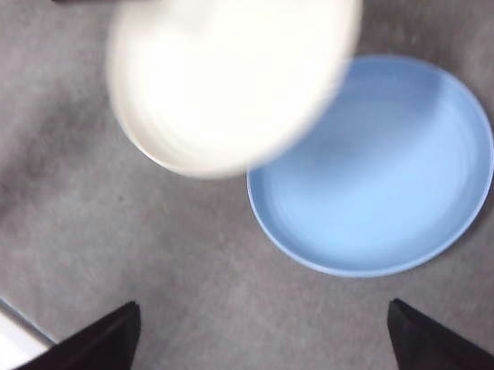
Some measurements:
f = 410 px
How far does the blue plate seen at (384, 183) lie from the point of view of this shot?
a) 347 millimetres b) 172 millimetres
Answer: a) 347 millimetres
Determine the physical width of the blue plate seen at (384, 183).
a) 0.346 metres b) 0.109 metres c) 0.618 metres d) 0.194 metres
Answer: d) 0.194 metres
